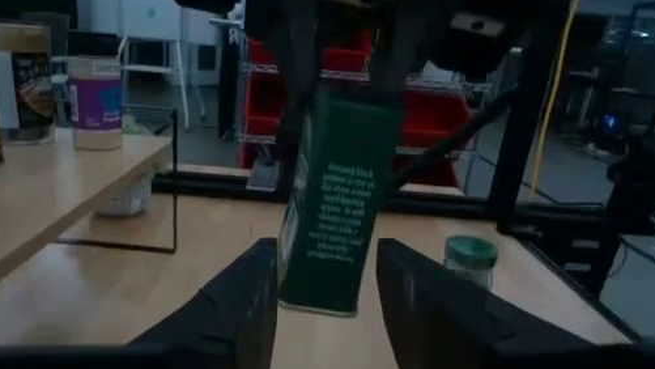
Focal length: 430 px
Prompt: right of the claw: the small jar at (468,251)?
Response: Yes

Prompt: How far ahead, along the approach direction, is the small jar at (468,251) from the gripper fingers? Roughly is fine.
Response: 22 centimeters

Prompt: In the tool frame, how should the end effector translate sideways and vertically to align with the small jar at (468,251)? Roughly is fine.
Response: 14 centimeters to the right / 12 centimeters down

